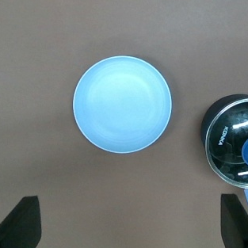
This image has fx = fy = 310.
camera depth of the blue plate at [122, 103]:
63.2 centimetres
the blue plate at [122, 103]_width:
20.0 centimetres
